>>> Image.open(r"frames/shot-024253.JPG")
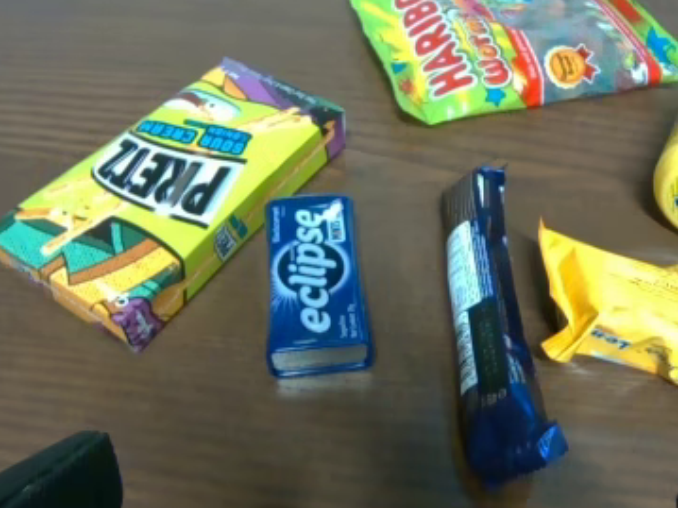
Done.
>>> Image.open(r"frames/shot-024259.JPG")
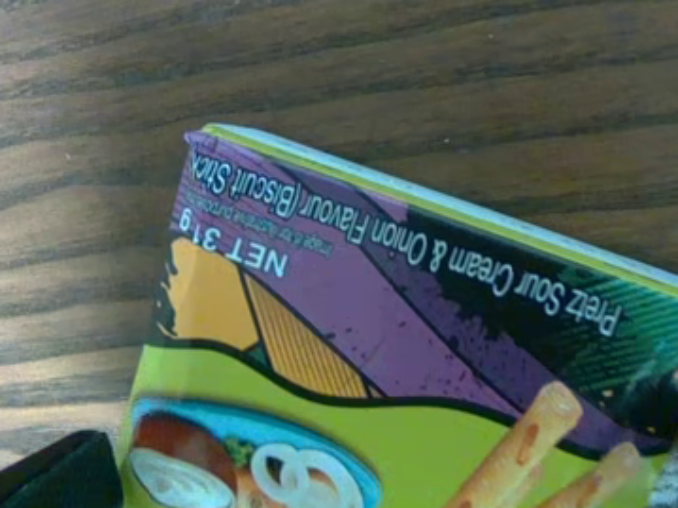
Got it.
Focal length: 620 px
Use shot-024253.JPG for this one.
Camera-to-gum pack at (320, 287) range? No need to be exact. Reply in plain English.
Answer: About 0.24 m.
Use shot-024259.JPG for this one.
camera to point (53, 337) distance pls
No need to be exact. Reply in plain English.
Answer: It's about 0.13 m away.
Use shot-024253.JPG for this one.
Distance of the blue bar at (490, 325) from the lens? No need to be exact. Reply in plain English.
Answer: It's roughly 0.22 m from the lens.
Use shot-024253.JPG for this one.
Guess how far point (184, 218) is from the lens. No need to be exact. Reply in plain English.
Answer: I'd say 0.26 m.
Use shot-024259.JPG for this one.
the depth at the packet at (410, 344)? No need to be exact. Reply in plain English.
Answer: Looks like 0.08 m.
